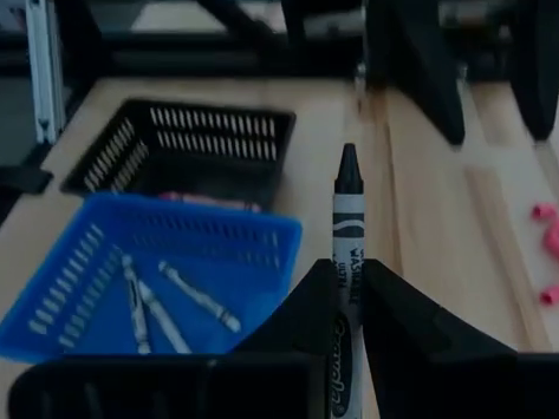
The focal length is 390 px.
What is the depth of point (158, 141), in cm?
36.0
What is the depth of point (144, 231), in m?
0.284
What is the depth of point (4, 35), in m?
0.462
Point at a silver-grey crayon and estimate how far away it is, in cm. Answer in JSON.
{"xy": [345, 236], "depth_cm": 10.0}
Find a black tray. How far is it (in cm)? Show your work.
Position in the image: (186, 148)
Opposite edges: (175, 191), (182, 102)
Apparent span = √((182 − 175)² + (191 − 102)²) = 89 px
Actual span ≈ 7.8 cm
Depth = focal length × actual span ÷ apparent span = 390 × 7.8 ÷ 89 = 34.2 cm
